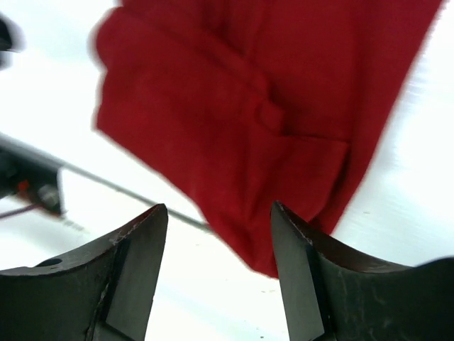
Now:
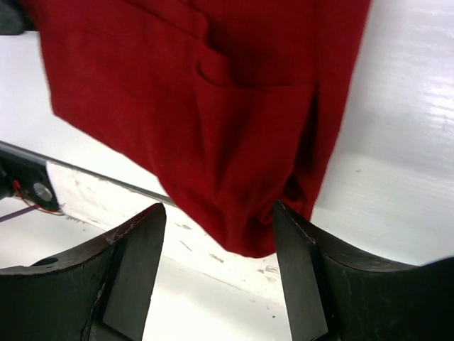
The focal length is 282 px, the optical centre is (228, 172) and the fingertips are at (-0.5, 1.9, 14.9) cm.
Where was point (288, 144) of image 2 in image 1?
[322, 188]
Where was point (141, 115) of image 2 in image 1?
[192, 147]
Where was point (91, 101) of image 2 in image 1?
[145, 126]
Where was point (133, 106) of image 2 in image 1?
[186, 138]
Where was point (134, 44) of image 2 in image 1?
[197, 86]
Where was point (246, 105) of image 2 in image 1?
[290, 150]
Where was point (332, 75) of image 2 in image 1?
[366, 139]
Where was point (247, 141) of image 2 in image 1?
[287, 181]
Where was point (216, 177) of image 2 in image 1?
[253, 207]
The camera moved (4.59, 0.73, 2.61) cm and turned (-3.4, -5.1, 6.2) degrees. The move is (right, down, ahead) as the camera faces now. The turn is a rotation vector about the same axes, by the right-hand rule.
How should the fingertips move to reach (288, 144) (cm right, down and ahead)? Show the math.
Same point in image 1: (322, 188)
Lens distortion: small
With the camera's turn undone = (322, 188) rotated by (3.4, 5.1, -6.2) degrees = (351, 160)
Parallax in x = 351 - 288 = 63 px
Pixels from centre = 351 - 228 = 123 px
Depth = (focal length · move right - pixels from centre · move ahead) / parallax = (282 · 4.59 - 123 · 2.61) / 63 = (1294.38 - 321.03) / 63 = 973.35 / 63 = 15.5 cm
Right of the camera = (x - centre x) · depth / focal length = (288 - 228) · 15.5 / 282 = 3.3 cm
Down from the camera = (y - centre y) · depth / focal length = (144 - 172) · 15.5 / 282 = -1.5 cm
From the fingertips = (right, down, depth) - fingertips = (3.3, -1.5, 15.5) - (-0.5, 1.9, 14.9) = (3.8, -3.4, 0.6) cm
Would closing now pinch that exact spot? no
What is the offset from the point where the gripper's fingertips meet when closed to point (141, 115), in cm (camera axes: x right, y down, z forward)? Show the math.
Same point in image 1: (192, 147)
Lens distortion: small
With the camera's turn undone = (192, 147) rotated by (3.4, 5.1, -6.2) degrees = (214, 133)
Parallax in x = 214 - 141 = 73 px
Pixels from centre = 214 - 228 = -14 px
Depth = (focal length · move right - pixels from centre · move ahead) / parallax = (282 · 4.59 - (-14) · 2.61) / 73 = (1294.38 - (-36.54)) / 73 = 1330.92 / 73 = 18.2 cm
Right of the camera = (x - centre x) · depth / focal length = (141 - 228) · 18.2 / 282 = -5.6 cm
Down from the camera = (y - centre y) · depth / focal length = (115 - 172) · 18.2 / 282 = -3.7 cm
From the fingertips = (right, down, depth) - fingertips = (-5.6, -3.7, 18.2) - (-0.5, 1.9, 14.9) = (-5.1, -5.6, 3.3) cm
Would closing now pinch that exact spot? no
